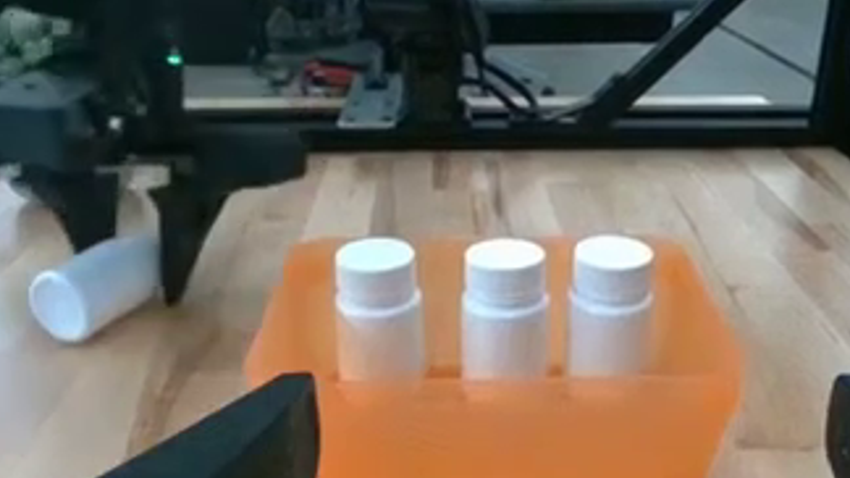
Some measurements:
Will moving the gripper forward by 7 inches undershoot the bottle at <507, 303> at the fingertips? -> yes
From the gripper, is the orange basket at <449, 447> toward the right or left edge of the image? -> left
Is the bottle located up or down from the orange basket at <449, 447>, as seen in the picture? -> up
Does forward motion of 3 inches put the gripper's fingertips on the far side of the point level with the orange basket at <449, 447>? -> no
